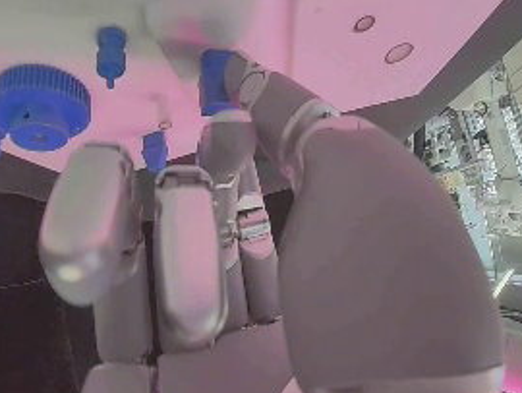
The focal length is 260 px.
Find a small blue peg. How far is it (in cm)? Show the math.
Position in the image: (109, 47)
Opposite edges: (112, 26), (112, 88)
Span in the image = 88 − 26 = 62 px
Physical span ≈ 2.4 cm
Depth = focal length × physical span ÷ span in the image = 260 × 2.4 ÷ 62 = 10.1 cm
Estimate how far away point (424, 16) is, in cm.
14.0
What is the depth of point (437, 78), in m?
0.265
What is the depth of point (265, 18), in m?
0.122
